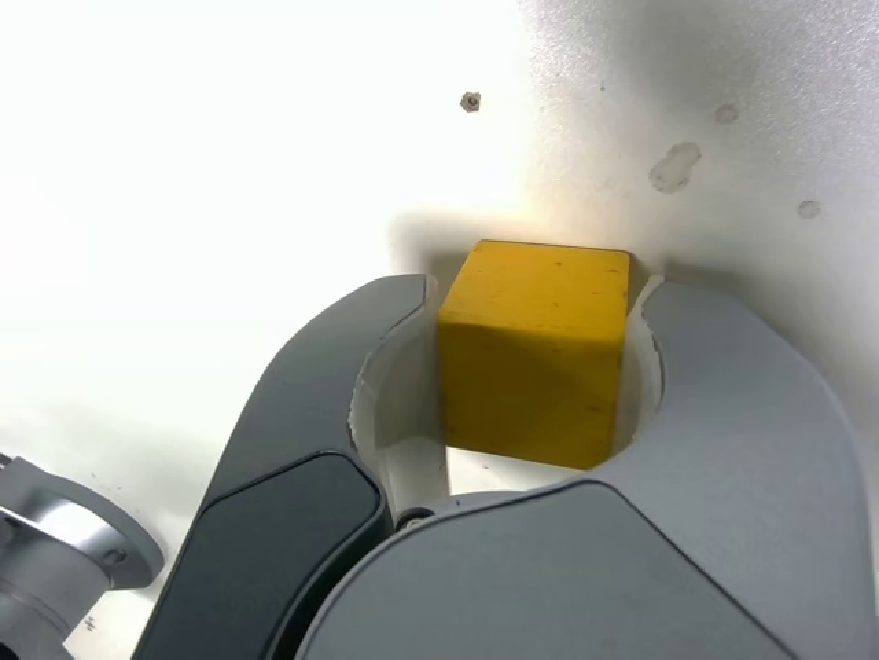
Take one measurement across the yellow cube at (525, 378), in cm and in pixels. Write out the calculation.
Real size ≈ 5.5 cm
Opposite edges: (517, 458), (541, 244)
Size in pixels = √((541 - 517)² + (458 - 244)²) = 215 px
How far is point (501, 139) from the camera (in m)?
0.13
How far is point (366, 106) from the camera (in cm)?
13.7
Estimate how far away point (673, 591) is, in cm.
5.1
